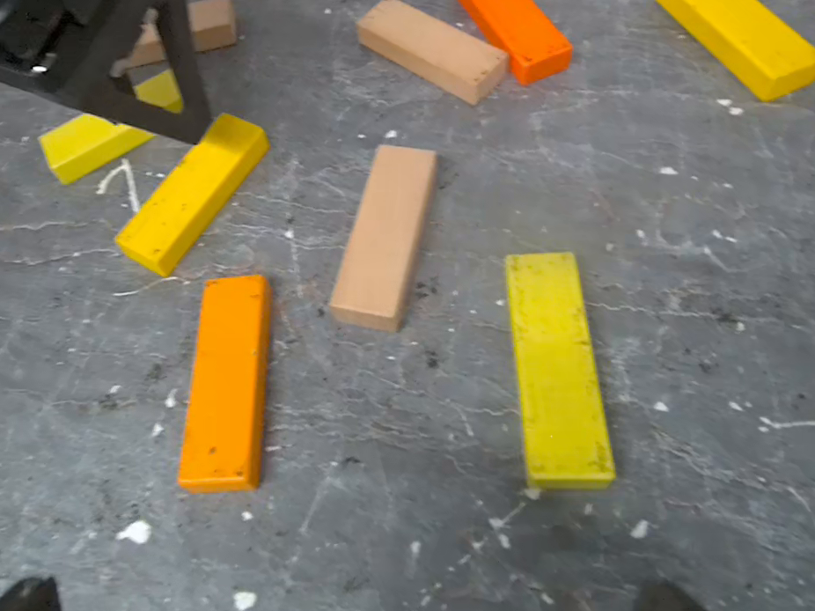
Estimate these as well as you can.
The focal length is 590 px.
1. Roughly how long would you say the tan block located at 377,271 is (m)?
0.090 meters.
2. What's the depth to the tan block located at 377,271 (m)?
0.262 meters.
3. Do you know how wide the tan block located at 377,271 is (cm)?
3.1 centimeters.
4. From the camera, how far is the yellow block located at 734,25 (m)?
0.306 meters.
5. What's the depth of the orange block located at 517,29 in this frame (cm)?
33.0 centimeters.
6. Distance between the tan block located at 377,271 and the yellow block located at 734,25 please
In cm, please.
22.6 centimeters.
